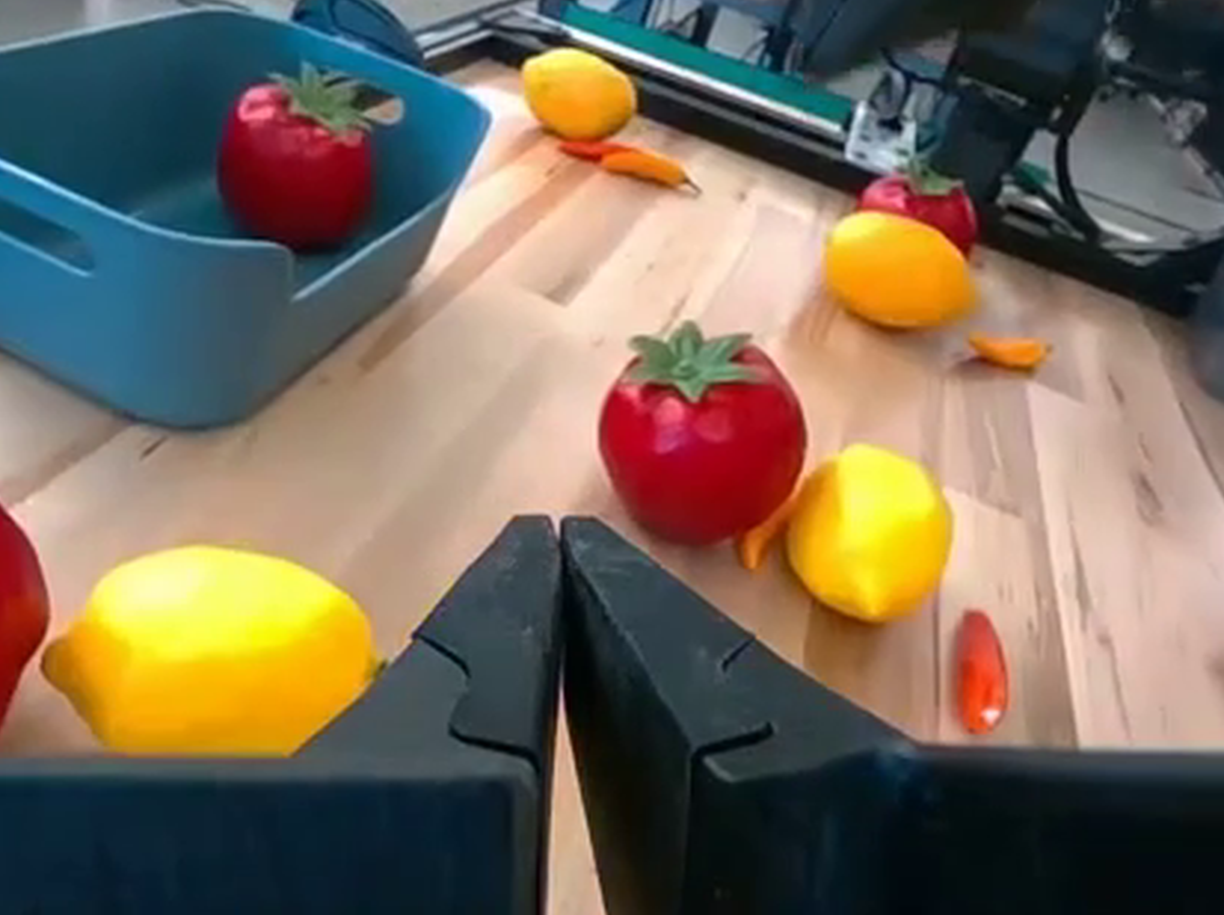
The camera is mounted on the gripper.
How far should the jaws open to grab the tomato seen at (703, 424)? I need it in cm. around 6.4 cm
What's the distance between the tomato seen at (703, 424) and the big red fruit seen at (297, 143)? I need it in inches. around 8.1 in
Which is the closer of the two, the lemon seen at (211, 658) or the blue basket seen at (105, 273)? the lemon
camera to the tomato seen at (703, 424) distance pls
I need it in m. around 0.295 m
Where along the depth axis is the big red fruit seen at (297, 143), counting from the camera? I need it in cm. around 39.2 cm
